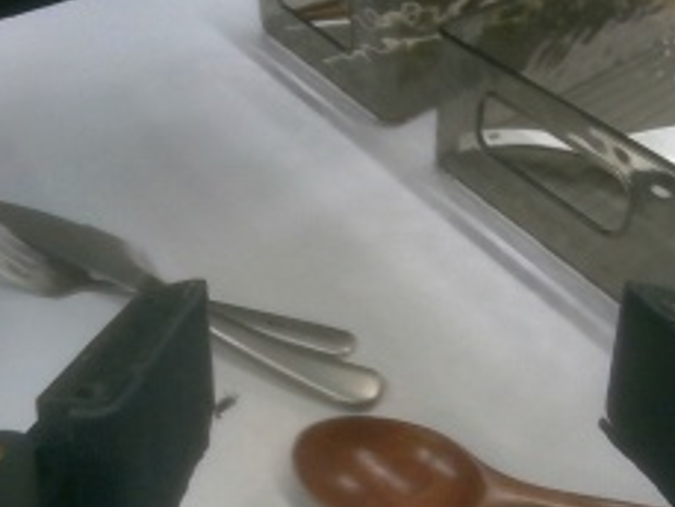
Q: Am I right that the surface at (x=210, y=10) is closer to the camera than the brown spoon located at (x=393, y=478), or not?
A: no
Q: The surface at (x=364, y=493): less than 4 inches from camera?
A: no
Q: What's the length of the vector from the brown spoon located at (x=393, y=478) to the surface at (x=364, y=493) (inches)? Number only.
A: 0.4
